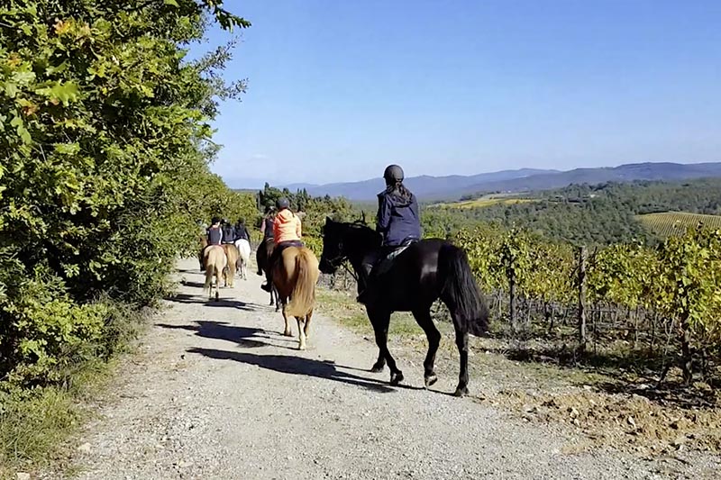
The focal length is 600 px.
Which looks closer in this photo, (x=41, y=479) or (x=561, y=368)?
(x=41, y=479)

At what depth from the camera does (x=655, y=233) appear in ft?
224

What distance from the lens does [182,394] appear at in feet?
23.5

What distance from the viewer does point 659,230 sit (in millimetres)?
75750

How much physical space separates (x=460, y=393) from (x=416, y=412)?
825 millimetres

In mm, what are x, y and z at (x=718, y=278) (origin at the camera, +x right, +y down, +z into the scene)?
(5321, 576, 8945)

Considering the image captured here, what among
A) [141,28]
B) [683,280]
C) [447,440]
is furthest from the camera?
[683,280]

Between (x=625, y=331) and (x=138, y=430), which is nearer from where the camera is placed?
(x=138, y=430)

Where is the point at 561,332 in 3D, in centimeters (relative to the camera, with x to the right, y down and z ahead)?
(523, 242, 1570)

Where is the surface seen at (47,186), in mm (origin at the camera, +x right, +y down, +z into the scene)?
(-1918, -326, 3688)

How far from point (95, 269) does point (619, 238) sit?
7070cm

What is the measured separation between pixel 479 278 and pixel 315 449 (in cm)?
1421

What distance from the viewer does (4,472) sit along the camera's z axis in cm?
463

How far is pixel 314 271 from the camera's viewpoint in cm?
950

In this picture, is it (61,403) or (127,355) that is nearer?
(61,403)

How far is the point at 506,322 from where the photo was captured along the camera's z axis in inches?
683

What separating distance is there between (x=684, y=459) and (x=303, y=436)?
3.32m

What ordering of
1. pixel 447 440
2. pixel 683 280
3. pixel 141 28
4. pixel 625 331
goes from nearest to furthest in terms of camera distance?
1. pixel 141 28
2. pixel 447 440
3. pixel 683 280
4. pixel 625 331

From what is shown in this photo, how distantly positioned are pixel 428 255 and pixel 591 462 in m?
2.79

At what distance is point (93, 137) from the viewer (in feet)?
14.4

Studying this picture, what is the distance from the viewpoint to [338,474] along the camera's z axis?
489cm

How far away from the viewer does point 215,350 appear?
9.49m

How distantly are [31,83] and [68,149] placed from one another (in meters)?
0.63
